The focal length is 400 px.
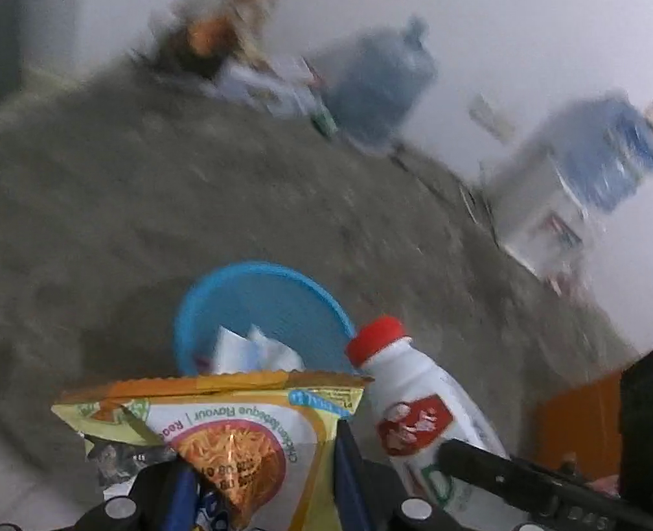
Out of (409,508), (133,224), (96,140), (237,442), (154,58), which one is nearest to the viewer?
(409,508)

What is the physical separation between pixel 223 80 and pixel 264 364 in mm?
901

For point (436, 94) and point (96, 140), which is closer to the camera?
point (96, 140)

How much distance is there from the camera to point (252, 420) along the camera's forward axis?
97 millimetres

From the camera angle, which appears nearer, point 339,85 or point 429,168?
point 339,85

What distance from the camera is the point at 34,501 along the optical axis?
0.456 ft

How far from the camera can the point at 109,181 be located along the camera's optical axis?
0.80 m

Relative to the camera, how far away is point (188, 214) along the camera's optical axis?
84.2 cm

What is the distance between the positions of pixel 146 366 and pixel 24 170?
572mm

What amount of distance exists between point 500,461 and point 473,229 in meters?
1.29

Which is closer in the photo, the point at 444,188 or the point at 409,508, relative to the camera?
the point at 409,508

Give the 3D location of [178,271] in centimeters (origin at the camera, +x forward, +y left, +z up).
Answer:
(74.9, 28.9, -0.7)

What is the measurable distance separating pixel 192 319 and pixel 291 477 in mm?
415

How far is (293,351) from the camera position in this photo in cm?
65.5

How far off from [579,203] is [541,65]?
0.49 meters

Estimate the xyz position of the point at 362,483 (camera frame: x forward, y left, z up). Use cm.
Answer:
(8.3, -1.0, -5.0)

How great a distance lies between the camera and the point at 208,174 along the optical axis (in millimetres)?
940

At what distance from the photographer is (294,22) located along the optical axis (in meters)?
1.22

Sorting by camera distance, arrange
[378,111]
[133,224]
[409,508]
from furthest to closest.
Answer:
[378,111] > [133,224] > [409,508]

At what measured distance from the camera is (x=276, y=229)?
0.93 metres

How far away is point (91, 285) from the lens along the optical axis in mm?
649

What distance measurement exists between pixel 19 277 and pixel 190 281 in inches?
13.55

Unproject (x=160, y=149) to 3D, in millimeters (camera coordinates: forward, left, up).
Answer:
(921, 404, 309)
